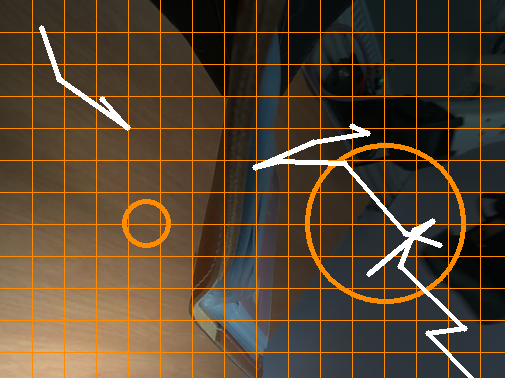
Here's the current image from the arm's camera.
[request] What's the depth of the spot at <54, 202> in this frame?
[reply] 283 mm
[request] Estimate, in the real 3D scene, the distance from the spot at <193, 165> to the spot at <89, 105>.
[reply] 126 mm
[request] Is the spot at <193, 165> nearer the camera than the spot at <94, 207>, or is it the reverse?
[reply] the spot at <94, 207>
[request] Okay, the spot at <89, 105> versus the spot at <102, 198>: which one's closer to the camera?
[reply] the spot at <89, 105>
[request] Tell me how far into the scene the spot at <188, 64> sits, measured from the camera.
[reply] 308 mm
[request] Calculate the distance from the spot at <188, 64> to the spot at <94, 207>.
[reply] 171 mm
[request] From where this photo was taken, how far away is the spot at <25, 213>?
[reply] 272 mm
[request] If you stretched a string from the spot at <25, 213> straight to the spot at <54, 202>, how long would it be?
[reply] 23 mm
